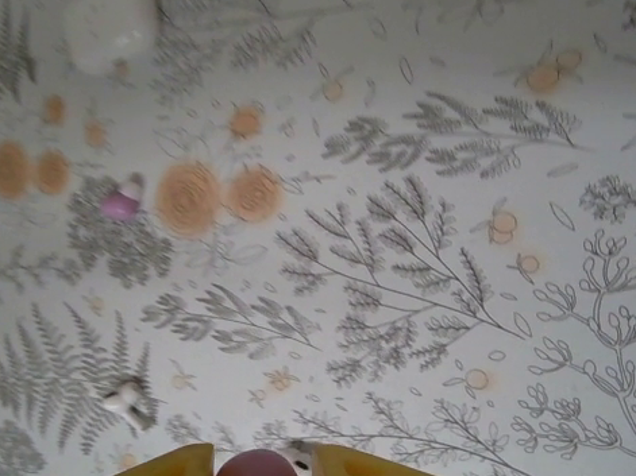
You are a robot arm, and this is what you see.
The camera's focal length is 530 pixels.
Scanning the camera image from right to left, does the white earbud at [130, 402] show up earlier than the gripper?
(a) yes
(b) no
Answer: b
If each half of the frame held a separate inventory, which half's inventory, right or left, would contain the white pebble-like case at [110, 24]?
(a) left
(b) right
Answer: a
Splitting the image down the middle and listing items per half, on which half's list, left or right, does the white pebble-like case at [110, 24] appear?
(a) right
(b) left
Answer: b
